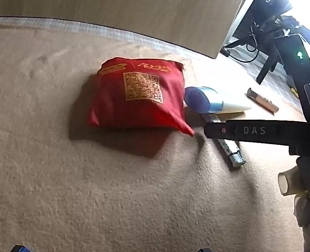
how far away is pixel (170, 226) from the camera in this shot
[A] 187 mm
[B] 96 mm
A
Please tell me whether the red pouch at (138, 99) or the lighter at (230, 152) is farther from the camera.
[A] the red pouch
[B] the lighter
B
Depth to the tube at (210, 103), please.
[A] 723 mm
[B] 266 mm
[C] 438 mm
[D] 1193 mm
B
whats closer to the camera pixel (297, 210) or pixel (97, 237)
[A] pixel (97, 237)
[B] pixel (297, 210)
A
